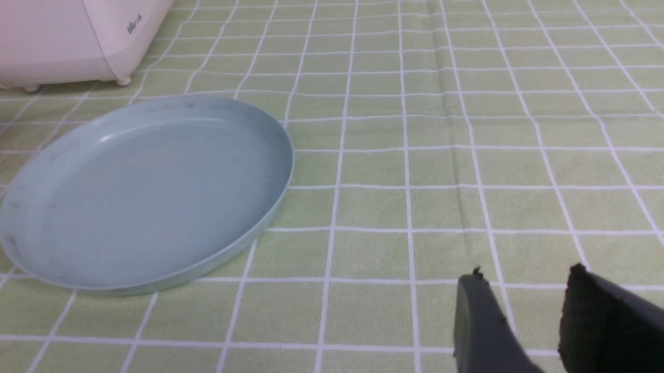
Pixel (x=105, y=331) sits 9.9 inches from the camera.
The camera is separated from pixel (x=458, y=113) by 14.7 inches.
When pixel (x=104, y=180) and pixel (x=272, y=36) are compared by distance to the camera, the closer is pixel (x=104, y=180).
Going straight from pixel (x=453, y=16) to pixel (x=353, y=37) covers 4.4 inches.
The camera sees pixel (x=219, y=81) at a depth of 17.2 inches.
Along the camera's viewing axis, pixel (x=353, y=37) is 19.1 inches out.
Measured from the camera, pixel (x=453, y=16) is 19.8 inches away.
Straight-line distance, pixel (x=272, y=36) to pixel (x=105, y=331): 13.8 inches.
